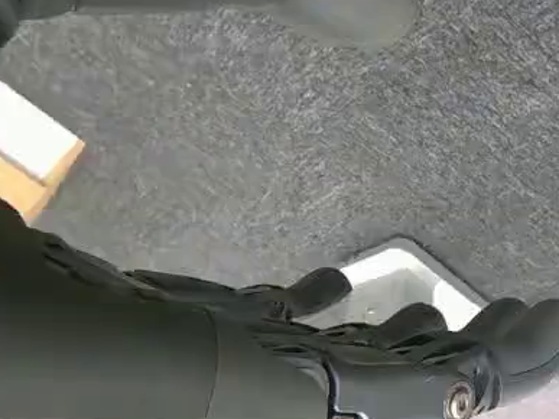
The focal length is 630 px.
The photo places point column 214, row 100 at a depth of 102.7 cm.
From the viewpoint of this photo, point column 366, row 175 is 98.5 cm away.
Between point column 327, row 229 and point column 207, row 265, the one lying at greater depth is point column 207, row 265.
